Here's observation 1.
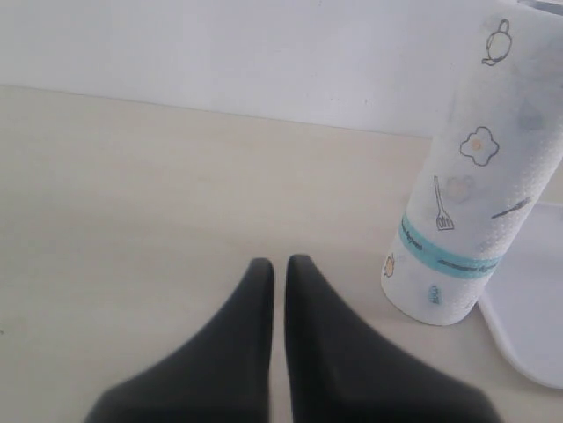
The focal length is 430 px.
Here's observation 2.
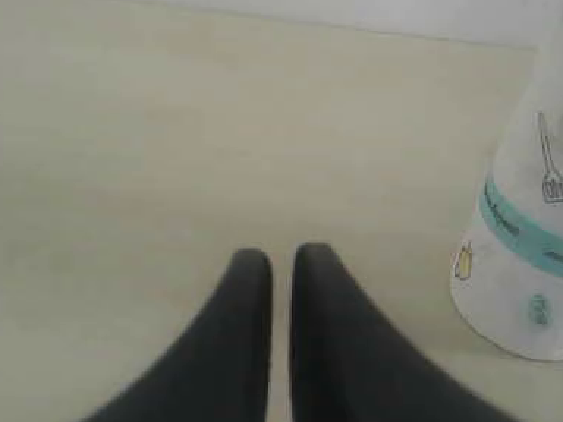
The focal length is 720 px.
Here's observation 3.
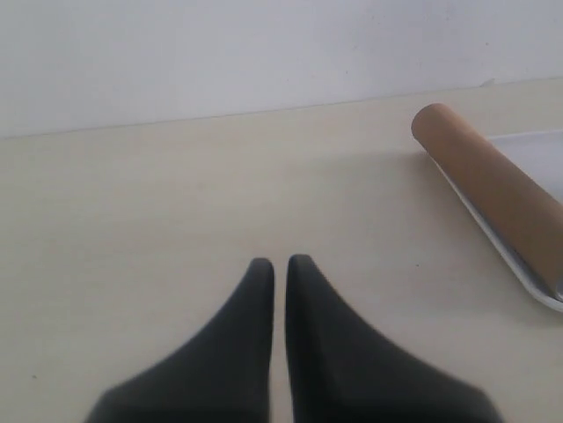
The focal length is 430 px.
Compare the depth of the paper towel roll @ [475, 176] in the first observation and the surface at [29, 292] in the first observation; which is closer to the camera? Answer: the paper towel roll @ [475, 176] in the first observation
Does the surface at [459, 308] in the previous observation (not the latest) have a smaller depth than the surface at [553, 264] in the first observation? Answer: yep
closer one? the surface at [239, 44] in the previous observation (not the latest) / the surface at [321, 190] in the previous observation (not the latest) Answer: the surface at [321, 190] in the previous observation (not the latest)
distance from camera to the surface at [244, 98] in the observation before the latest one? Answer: 54.0 cm
